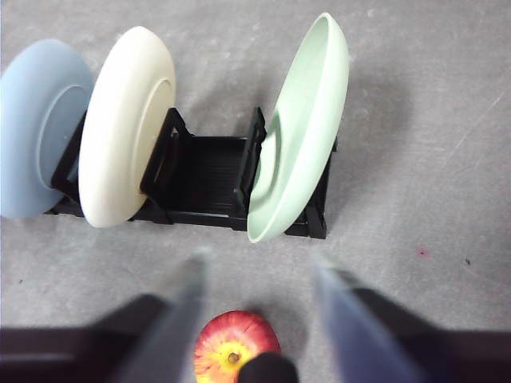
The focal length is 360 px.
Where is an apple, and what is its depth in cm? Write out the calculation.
Pixel: (228, 344)
Edge pixels: (194, 370), (267, 321)
Size in pixels = √((267 − 194)² + (370 − 321)²) = 88 px
Physical size ≈ 6.8 cm
Depth = focal length × physical size / size in pixels = 360 × 6.8 / 88 = 27.8 cm
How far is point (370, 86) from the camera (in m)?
0.441
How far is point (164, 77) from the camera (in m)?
0.345
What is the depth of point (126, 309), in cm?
8.8
